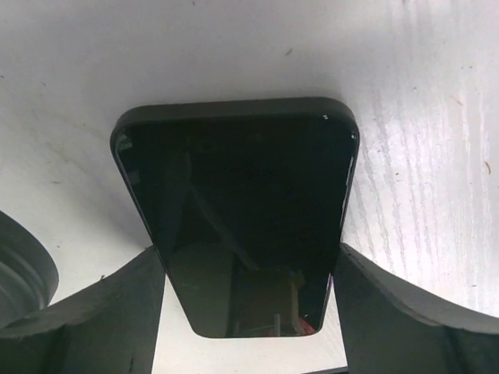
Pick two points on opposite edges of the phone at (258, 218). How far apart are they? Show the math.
Physical span: about 6.8 cm
Edge pixels: (145, 224), (344, 214)
Apparent span = sqrt((344 - 145)^2 + (224 - 214)^2) = 199 px
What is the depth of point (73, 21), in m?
0.082
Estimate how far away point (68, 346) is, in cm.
6.4
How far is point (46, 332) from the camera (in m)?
0.061
